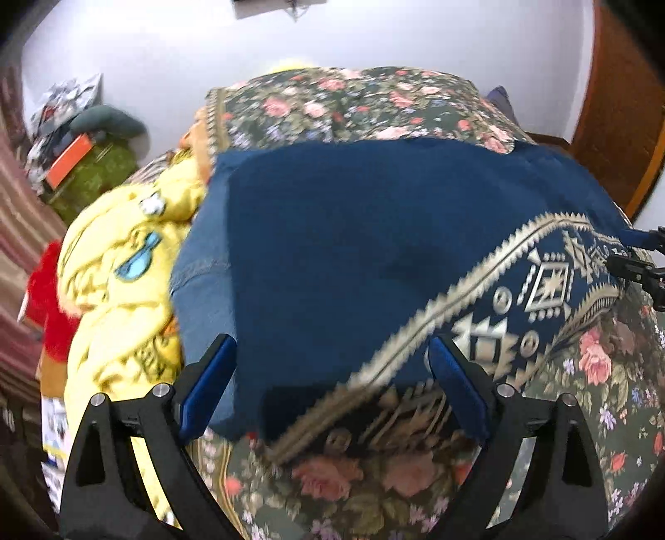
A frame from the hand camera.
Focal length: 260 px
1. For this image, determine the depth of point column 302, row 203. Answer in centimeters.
12.8 centimeters
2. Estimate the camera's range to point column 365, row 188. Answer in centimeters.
12.8 centimeters
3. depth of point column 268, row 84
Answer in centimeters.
40.8 centimeters
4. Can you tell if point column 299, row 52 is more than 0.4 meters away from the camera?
yes
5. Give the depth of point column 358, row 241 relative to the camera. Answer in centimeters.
12.0 centimeters
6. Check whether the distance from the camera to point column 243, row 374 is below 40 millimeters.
no
